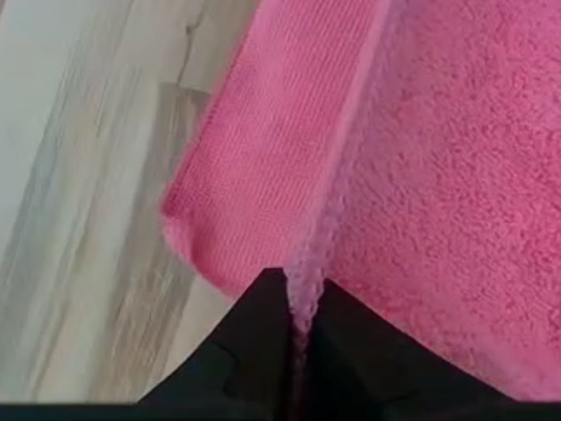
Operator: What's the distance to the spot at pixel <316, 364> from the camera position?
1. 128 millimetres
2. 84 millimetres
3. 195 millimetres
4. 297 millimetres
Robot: 2
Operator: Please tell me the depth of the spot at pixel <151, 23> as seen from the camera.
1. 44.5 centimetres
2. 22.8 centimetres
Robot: 2
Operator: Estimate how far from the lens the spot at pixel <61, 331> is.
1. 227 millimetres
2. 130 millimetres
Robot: 1
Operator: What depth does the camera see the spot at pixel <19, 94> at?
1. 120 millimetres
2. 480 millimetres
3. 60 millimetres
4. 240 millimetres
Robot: 4
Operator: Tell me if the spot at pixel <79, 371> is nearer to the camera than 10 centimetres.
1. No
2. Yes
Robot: 1
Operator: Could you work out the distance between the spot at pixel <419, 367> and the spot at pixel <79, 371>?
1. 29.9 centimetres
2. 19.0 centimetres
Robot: 2
